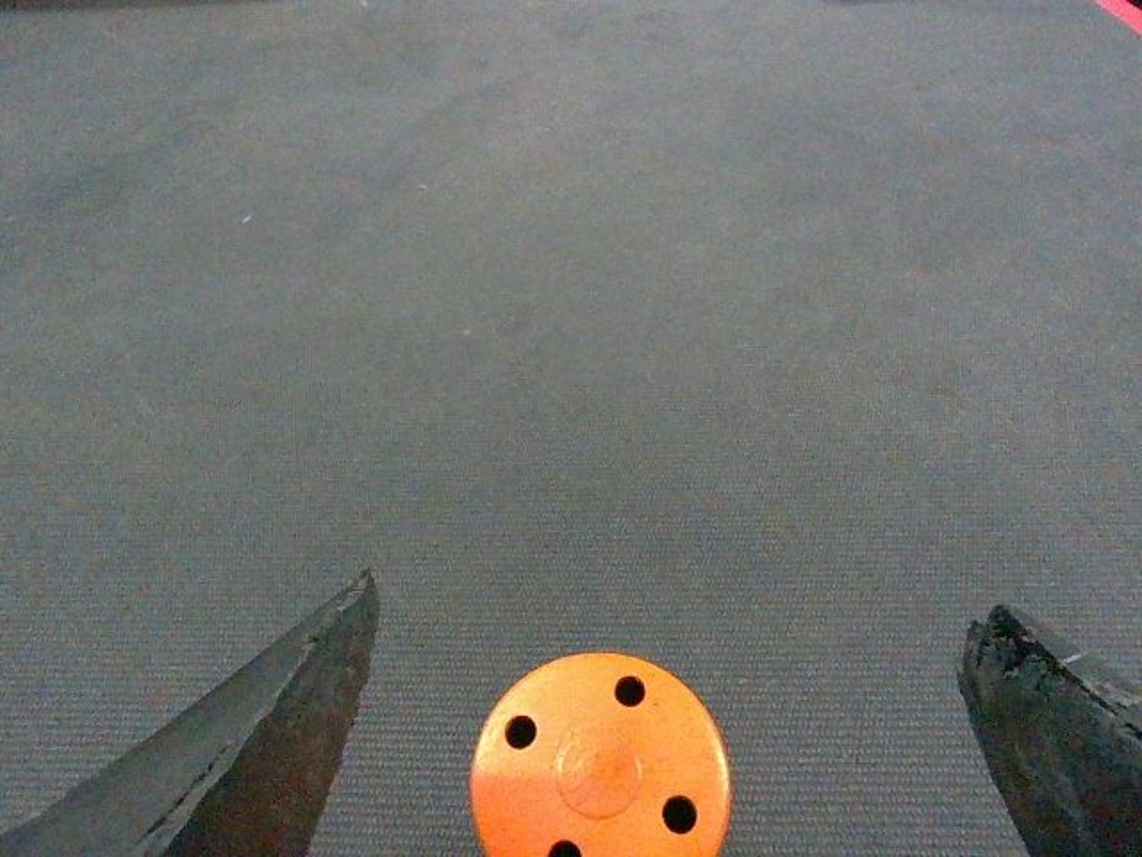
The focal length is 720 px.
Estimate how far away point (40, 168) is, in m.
0.49
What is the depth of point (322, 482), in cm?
27.5
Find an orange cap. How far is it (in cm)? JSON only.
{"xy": [600, 754], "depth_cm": 12.2}
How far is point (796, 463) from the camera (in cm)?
27.1
